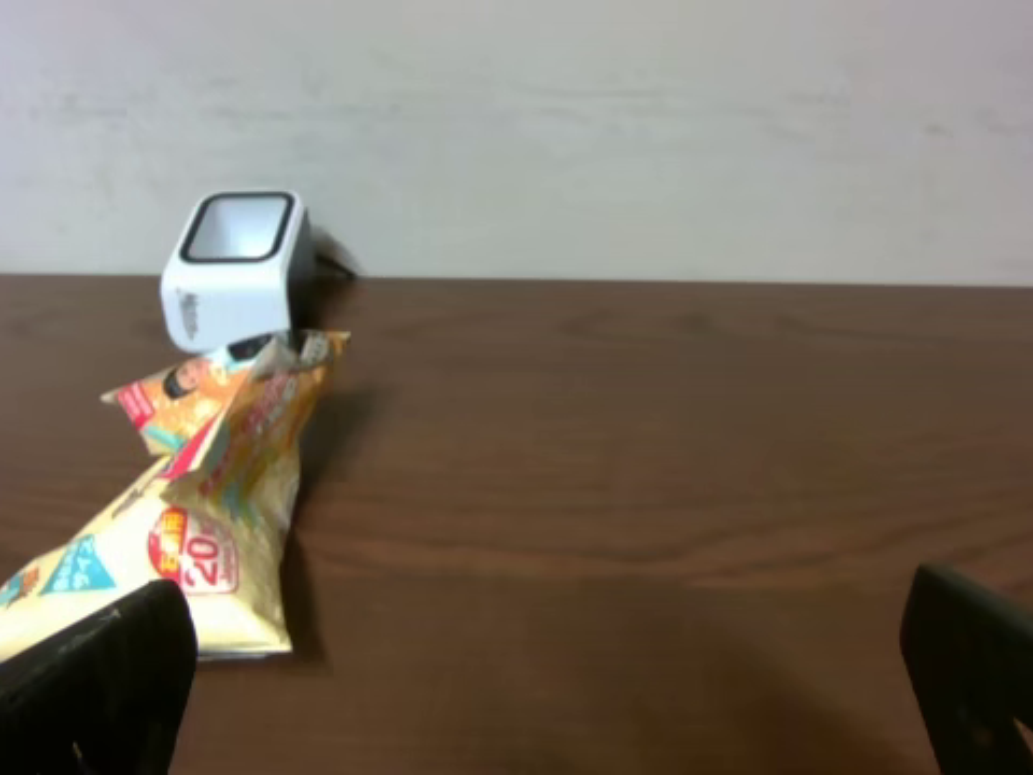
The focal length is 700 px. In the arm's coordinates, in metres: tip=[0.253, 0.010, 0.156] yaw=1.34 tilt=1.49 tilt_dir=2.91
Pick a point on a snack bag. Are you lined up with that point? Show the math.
Snack bag: pixel (192, 526)
Where the gripper would land if it went straight down: below the image
Offset right in the image ≈ -0.131 m
Offset up in the image ≈ 0.138 m
Image right, in the arm's axes = (cos(yaw), sin(yaw)) = (cos(1.34), sin(1.34)) = (0.229, 0.973)
Image up, in the arm's axes = (-sin(yaw), cos(yaw)) = (-0.973, 0.229)
Move = offset right × image right + offset up × image up = -0.131 × (0.229, 0.973) + 0.138 × (-0.973, 0.229) = (-0.164, -0.096) m
New position = tip + move = (0.253, 0.010) + (-0.164, -0.096) = (0.089, -0.086) m
Length of the move = √((-0.164)² + (-0.096)²) = 0.190 m
Lined up (within 0.02 m)? 0.190 ≥ 0.02, so no
